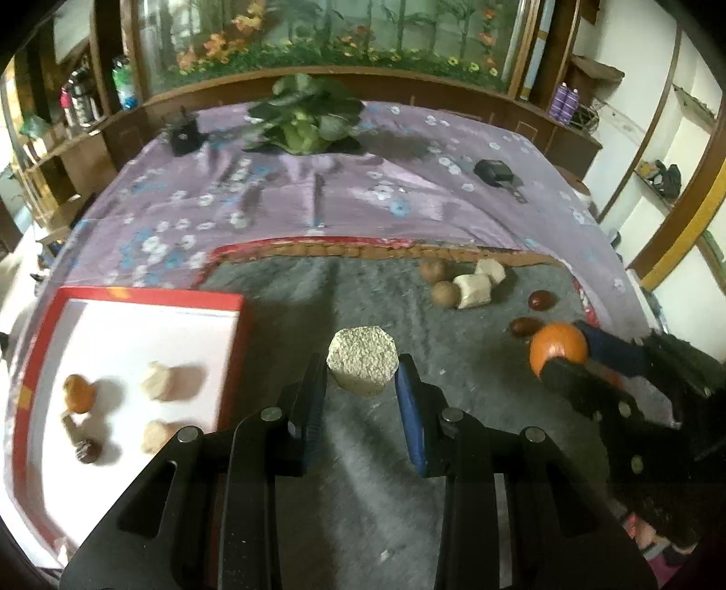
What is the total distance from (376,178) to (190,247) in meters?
0.23

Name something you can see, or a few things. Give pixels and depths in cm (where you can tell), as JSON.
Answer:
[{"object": "grey mat", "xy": [372, 291], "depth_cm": 22.6}, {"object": "dark date", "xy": [89, 450]}, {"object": "red-rimmed white tray", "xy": [150, 297], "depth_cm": 18.4}, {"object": "purple flowered cloth", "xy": [272, 195], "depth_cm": 29.8}, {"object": "pale hexagonal chunk", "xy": [362, 366], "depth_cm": 11.0}]

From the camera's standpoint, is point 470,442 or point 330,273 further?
point 330,273

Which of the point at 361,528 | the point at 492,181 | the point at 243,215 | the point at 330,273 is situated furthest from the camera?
the point at 492,181

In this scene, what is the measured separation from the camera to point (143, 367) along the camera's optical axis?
0.16 m

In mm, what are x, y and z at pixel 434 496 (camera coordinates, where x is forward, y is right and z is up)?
(140, 47, -126)

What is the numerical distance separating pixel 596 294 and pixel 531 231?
0.12 metres

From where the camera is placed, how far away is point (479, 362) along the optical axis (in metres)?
0.20

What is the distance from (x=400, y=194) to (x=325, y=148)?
0.463ft

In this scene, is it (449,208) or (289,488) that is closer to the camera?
(289,488)

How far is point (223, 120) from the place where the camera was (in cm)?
44.3

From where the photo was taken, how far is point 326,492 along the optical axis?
0.14 meters

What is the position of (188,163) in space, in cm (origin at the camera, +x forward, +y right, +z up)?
(34.8, -27.3, 21.2)

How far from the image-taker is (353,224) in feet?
0.89

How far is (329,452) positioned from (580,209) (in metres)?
0.50

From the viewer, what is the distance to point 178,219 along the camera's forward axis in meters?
0.27

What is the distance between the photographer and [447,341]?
0.680 feet

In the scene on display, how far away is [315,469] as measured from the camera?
146 millimetres
